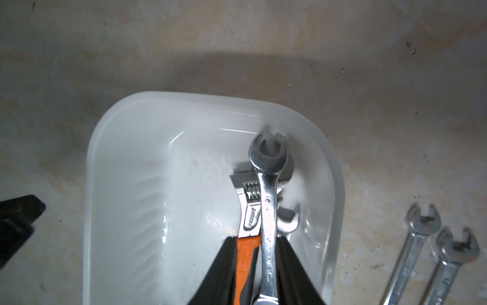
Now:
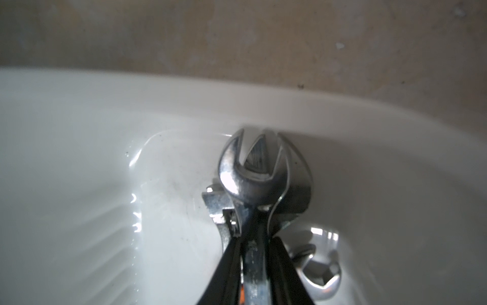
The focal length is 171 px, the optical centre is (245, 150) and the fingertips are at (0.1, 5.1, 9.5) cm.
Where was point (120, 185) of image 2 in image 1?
[159, 163]
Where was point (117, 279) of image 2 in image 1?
[150, 228]
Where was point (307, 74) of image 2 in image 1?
[274, 98]
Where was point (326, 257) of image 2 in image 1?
[291, 205]
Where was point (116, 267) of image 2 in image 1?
[151, 220]
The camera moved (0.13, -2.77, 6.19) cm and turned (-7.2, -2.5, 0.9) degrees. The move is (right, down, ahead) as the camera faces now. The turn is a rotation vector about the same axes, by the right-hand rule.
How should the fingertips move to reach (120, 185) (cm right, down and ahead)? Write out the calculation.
In image 1: (159, 163)
Lens distortion: small
With the camera's turn undone = (159, 163) rotated by (7.2, 2.5, -0.9) degrees = (168, 143)
Disparity in x = 168 − 120 = 48 px
Pixels from centre = 168 − 245 = -77 px
Depth = (focal length × move right − pixels from centre × move ahead) ÷ disparity = (171 × 0.13 − (-77) × 6.19) ÷ 48 = (22.23 − (-476.63)) ÷ 48 = 498.86 ÷ 48 = 10.4 cm
Right of the camera = (x − centre x) × depth ÷ focal length = (120 − 245) × 10.4 ÷ 171 = -7.6 cm
Down from the camera = (y − centre y) × depth ÷ focal length = (185 − 150) × 10.4 ÷ 171 = 2.1 cm
From the fingertips = (right, down, depth) − fingertips = (-7.6, 2.1, 10.4) − (0.1, 5.1, 9.5) = (-7.7, -3.0, 0.9) cm
If I closed now, would that point be between the fingertips? no
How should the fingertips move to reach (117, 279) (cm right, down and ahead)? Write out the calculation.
In image 1: (150, 228)
Lens distortion: small
With the camera's turn undone = (150, 228) rotated by (7.2, 2.5, -0.9) degrees = (165, 203)
Disparity in y = 203 − 279 = -76 px
Pixels from centre = 203 − 150 = 53 px
Depth = (focal length × move down − pixels from centre × move ahead) ÷ disparity = (171 × (-2.77) − 53 × 6.19) ÷ (-76) = (-473.67 − 328.07) ÷ (-76) = -801.74 ÷ (-76) = 10.5 cm
Right of the camera ≈ -7.9 cm
Down from the camera ≈ 7.4 cm
From the fingertips = (right, down, depth) − fingertips = (-7.9, 7.4, 10.5) − (0.1, 5.1, 9.5) = (-8.0, 2.3, 1.0) cm
If I closed now, would that point be between the fingertips? no
